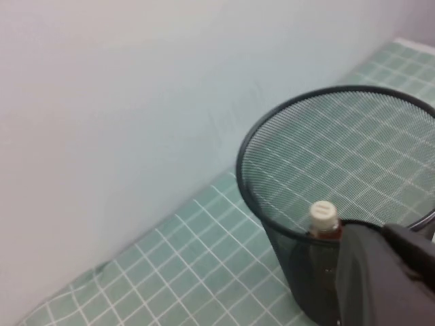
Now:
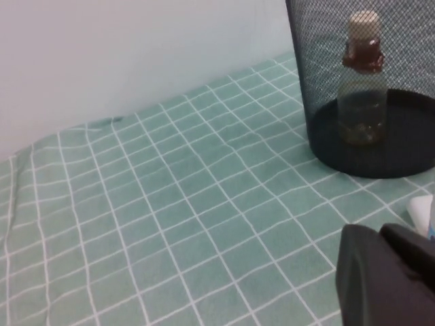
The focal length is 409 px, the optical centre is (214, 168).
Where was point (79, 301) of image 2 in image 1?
out of view
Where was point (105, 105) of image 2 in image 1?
[85, 263]
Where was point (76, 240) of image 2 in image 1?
out of view
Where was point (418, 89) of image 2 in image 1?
hidden
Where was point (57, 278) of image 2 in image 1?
out of view
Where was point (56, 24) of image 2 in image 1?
[26, 222]
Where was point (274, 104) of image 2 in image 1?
[247, 237]
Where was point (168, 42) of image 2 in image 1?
[134, 193]
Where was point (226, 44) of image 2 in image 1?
[188, 174]
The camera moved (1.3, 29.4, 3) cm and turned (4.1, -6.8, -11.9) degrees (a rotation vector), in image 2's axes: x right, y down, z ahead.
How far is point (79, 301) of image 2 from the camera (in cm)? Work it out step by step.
Same point in image 1: out of view, so can't triangulate
Estimated depth ≈ 45.0 cm
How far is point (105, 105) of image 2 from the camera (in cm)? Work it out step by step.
Same point in image 1: (85, 263)
Lens distortion: small
Without the rotation = (85, 263) rotated by (-4.1, 6.8, 11.9) degrees = (115, 267)
Parallax in y = 267 − 105 = 162 px
Pixels from centre = 267 − 168 = 99 px
Depth = (focal length × move down − pixels from centre × move ahead) / parallax = (409 × 29.4 − 99 × 3) / 162 = (12024.6 − 297) / 162 = 11727.6 / 162 = 72.4 cm
